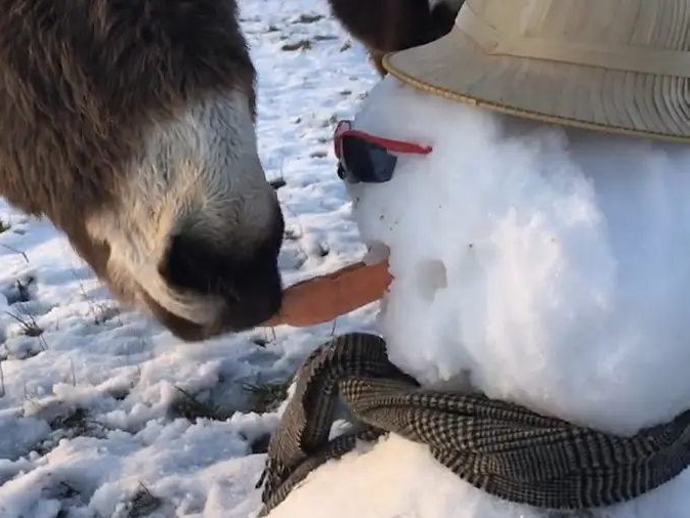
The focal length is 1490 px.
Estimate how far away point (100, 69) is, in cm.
185.6
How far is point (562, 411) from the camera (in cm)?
169.3
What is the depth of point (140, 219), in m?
1.912
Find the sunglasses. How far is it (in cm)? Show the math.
Pixel: (368, 155)
Opposite edges: (335, 152), (430, 152)
Size in the image = 430 - 335 = 95 px
Actual size ≈ 12.0 cm
Distance = focal length * actual size / size in the image = 1490 * 12.0 / 95 = 188.2 cm
